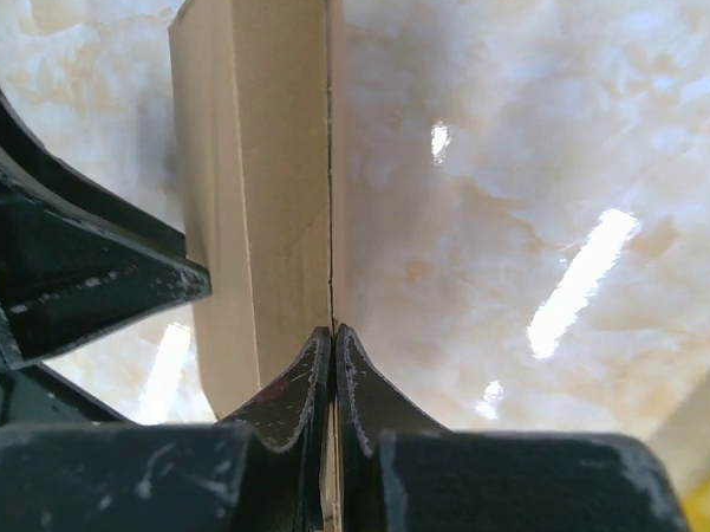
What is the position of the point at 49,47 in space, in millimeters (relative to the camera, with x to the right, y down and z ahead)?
(-184, -131, 273)

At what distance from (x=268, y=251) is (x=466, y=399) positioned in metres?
0.162

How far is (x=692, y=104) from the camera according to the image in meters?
0.198

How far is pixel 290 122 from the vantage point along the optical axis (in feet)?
0.484

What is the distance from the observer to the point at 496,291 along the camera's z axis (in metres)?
0.241

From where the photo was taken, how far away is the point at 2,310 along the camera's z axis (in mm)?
164

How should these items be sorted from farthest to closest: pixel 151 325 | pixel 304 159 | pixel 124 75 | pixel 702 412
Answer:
pixel 151 325, pixel 124 75, pixel 702 412, pixel 304 159

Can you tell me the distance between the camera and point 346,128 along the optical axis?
23.9 centimetres

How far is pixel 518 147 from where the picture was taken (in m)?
0.220

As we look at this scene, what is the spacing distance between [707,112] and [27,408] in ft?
1.574

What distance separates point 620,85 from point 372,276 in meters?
0.146

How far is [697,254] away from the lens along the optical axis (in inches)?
8.34

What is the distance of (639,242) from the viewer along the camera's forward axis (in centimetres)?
21.7

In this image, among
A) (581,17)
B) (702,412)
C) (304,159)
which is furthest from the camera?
(702,412)

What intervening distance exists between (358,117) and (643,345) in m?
0.181

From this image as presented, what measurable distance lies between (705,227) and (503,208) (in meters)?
0.087

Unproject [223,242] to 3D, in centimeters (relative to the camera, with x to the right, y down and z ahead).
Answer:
(-5.2, -0.9, 18.2)

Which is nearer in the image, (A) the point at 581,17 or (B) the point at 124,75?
(A) the point at 581,17

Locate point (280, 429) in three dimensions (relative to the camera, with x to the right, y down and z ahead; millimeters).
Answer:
(-11, 25, 71)

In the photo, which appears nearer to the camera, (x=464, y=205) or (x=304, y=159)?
(x=304, y=159)

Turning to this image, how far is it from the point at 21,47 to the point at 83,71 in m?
0.046

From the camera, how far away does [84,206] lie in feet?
0.740

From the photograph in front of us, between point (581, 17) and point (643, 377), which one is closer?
point (581, 17)
